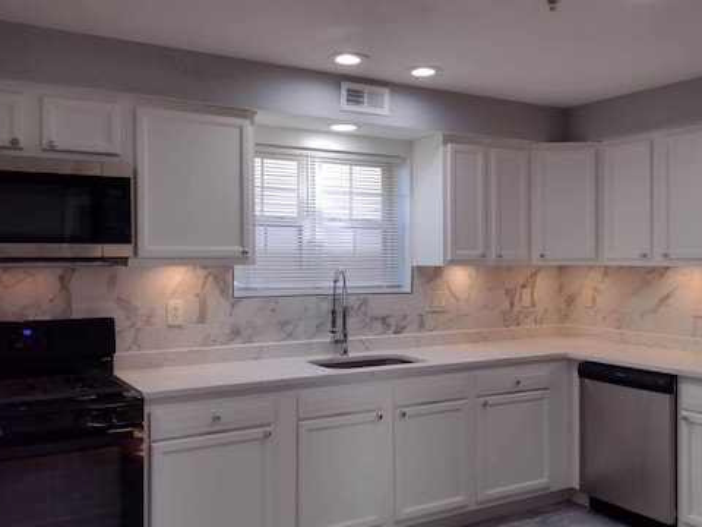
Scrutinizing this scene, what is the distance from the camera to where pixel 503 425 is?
369cm

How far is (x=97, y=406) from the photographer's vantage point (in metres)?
2.62

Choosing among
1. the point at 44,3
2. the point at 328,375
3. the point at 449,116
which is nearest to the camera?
the point at 44,3

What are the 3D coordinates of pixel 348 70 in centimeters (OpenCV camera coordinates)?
(-1, -94, 350)

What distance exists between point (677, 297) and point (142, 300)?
2.91 metres

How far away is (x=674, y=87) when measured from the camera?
12.3 ft

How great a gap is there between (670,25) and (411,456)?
2200mm

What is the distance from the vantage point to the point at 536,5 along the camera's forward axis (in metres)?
2.61

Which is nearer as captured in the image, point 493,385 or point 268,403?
point 268,403

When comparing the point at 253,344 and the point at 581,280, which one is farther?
the point at 581,280

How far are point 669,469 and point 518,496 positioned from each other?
2.59 feet

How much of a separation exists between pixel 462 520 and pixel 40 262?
2359 mm

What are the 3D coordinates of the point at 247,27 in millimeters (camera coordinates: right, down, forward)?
(-411, -943, 2872)

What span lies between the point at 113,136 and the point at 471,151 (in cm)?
194

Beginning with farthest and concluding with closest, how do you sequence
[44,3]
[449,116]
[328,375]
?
[449,116]
[328,375]
[44,3]

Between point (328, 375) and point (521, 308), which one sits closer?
point (328, 375)

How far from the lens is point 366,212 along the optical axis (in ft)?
13.5

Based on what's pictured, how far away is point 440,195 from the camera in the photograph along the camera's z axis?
394 centimetres

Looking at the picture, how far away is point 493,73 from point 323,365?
1.70 meters

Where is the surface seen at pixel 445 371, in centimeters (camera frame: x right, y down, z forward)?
(47, 53, 352)

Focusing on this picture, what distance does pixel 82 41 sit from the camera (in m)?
2.98

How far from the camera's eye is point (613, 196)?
4039 mm

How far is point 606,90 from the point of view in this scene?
3.93 meters
